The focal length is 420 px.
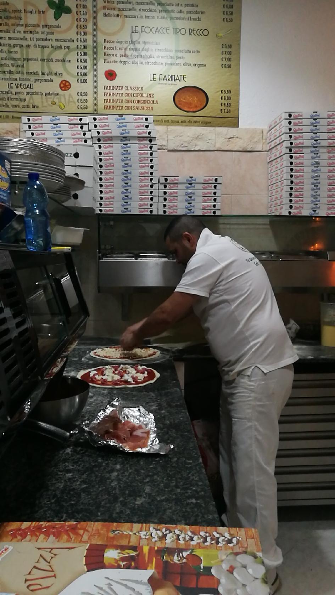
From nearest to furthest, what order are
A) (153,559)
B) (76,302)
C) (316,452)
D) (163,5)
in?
(153,559), (76,302), (316,452), (163,5)

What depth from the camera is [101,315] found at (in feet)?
9.91

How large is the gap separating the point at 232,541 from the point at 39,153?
4.74ft

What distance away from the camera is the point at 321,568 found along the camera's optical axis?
6.92 feet

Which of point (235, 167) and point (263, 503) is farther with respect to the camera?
point (235, 167)

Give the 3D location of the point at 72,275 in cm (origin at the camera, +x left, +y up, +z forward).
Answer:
(40, 9, 178)

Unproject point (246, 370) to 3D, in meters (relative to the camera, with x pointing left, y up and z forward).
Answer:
(-0.38, -0.35, 2.02)

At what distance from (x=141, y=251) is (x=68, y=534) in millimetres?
2176

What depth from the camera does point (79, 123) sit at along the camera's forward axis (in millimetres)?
2588

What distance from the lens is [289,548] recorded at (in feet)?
7.42

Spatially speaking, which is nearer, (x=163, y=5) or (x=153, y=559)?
(x=153, y=559)

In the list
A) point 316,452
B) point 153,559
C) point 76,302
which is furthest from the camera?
point 316,452

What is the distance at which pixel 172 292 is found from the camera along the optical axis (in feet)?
9.68

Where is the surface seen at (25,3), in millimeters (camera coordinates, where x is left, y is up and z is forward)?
(955, 1981, 2834)

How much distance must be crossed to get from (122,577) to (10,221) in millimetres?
937

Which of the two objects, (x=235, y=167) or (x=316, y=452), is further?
(x=235, y=167)

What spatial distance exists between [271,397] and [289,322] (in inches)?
42.4

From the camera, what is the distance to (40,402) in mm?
1238

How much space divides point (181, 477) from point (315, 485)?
170 centimetres

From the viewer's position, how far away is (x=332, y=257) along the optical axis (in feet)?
8.77

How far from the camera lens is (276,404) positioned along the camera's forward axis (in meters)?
2.04

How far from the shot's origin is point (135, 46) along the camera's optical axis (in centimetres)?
290

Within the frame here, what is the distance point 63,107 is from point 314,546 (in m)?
3.14
